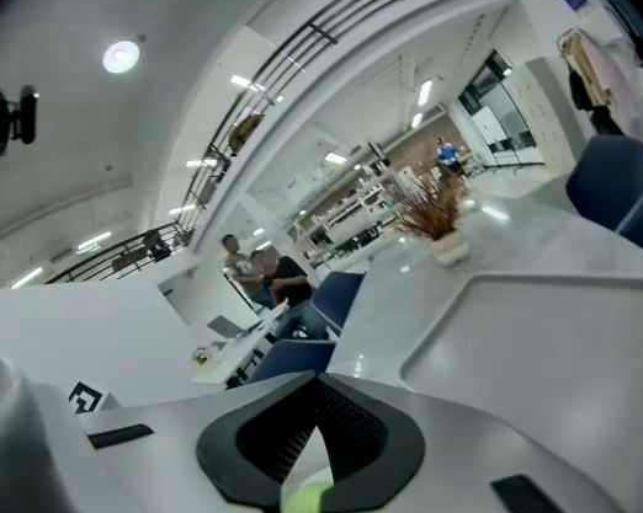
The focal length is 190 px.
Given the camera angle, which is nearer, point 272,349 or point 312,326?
point 272,349

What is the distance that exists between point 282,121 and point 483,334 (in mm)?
3019

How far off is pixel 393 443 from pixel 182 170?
24.210 ft

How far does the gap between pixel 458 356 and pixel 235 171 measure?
11.240ft

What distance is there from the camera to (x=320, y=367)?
1.665ft

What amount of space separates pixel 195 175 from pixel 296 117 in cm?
263.8

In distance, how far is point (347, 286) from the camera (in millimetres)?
858

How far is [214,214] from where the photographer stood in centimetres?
347.2

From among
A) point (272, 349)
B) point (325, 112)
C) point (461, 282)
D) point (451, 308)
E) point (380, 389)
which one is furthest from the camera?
point (325, 112)

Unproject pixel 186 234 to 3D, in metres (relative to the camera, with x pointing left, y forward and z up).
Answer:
(3.632, 4.419, 0.701)

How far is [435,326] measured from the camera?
10.62 inches

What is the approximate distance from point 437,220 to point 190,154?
22.522 ft

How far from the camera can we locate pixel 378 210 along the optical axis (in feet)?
8.538

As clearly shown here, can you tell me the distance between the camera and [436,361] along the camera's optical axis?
0.745 feet

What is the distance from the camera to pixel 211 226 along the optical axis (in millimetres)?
3672

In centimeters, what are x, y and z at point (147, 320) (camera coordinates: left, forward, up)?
(231.2, 180.6, -76.3)

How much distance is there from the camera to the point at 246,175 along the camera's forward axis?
288.1cm

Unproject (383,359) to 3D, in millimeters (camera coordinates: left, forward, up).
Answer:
(-124, 320, -200)

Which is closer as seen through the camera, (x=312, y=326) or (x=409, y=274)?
(x=409, y=274)

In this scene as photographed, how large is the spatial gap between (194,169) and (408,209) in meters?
7.306

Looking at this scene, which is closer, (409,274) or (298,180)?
(409,274)

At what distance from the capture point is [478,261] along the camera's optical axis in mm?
378

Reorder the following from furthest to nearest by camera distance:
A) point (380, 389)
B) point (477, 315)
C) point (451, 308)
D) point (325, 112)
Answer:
point (325, 112)
point (451, 308)
point (477, 315)
point (380, 389)
